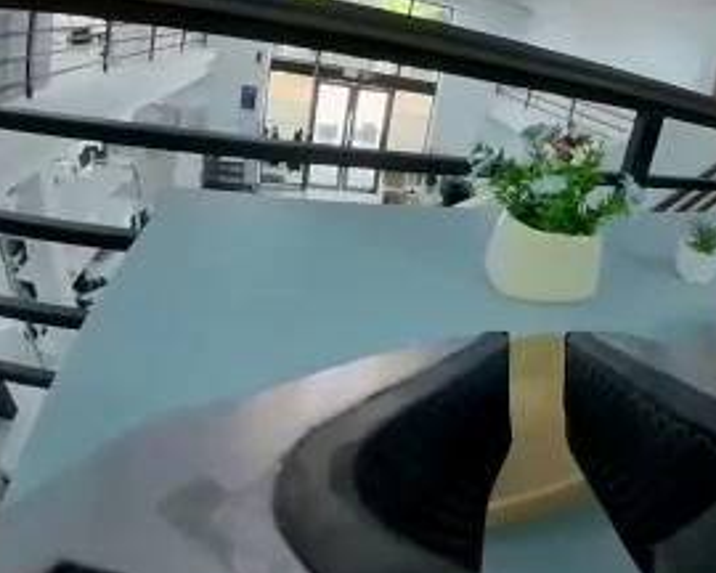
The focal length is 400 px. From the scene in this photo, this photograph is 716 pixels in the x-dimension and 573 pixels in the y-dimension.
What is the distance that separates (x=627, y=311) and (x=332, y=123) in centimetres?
687.0

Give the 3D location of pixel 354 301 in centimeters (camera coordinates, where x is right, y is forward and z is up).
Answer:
(-0.4, 38.9, -1.3)

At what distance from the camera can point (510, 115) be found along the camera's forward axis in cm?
578.9

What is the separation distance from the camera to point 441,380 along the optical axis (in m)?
0.096

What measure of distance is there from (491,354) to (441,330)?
258 millimetres

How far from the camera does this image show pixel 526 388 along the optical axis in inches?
11.52

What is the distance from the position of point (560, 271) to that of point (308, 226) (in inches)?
11.31

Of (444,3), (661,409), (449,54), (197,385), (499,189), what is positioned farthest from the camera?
(444,3)

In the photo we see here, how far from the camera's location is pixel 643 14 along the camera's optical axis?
3.118 metres

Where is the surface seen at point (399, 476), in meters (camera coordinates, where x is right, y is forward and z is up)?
(0.006, 0.088, -0.039)

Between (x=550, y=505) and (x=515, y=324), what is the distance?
0.619 feet

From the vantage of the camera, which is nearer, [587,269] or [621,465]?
[621,465]

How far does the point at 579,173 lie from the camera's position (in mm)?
339

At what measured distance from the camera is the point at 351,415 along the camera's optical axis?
0.292ft

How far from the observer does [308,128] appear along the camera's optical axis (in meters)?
6.656

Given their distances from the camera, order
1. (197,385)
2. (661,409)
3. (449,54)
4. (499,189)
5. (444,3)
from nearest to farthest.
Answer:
(661,409) → (197,385) → (499,189) → (449,54) → (444,3)

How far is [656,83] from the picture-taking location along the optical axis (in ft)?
1.878

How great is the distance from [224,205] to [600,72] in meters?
0.643

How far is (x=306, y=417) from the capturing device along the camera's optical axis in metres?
0.090

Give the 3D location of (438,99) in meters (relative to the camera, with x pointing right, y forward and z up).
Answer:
(1.195, 6.203, 3.064)

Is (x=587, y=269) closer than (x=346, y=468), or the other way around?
(x=346, y=468)

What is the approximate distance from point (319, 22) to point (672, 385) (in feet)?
1.924

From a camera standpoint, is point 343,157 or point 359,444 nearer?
point 359,444
